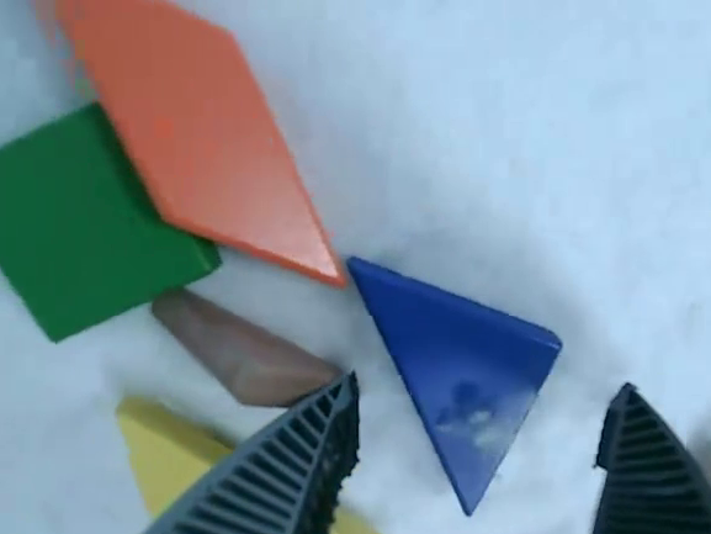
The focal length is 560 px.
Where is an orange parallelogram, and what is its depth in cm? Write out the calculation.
Location: (184, 101)
Endpoints: (140, 174), (267, 106)
Apparent size = √((267 - 140)² + (174 - 106)²) = 144 px
True size ≈ 2.4 cm
Distance from the camera = focal length · true size / apparent size = 560 · 2.4 / 144 = 9.3 cm
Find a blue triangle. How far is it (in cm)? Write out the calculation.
Location: (473, 364)
Endpoints: (407, 387), (537, 325)
Apparent size = √((537 - 407)² + (387 - 325)²) = 144 px
True size ≈ 3.0 cm
Distance from the camera = focal length · true size / apparent size = 560 · 3.0 / 144 = 11.7 cm
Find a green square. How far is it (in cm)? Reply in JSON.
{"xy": [88, 252], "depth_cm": 10.1}
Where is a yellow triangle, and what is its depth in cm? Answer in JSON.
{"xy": [173, 450], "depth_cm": 11.6}
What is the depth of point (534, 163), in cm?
11.0
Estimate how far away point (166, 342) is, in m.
0.117
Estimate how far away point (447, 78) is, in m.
0.104
